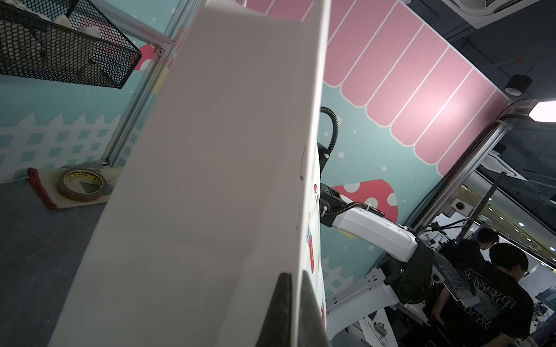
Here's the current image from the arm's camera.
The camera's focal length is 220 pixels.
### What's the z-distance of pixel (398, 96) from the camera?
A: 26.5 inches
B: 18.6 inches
A

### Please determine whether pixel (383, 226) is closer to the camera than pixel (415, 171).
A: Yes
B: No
A

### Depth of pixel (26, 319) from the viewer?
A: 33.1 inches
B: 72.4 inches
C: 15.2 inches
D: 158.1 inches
C

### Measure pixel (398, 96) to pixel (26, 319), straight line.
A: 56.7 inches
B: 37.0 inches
B

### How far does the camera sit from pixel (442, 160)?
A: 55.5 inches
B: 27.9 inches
B

